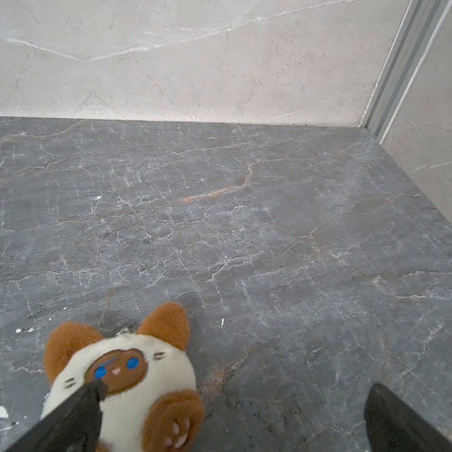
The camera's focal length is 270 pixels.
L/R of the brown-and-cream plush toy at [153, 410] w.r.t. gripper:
Left.
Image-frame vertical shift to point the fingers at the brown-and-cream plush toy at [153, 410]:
Down.
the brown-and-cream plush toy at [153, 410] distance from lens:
13 cm.
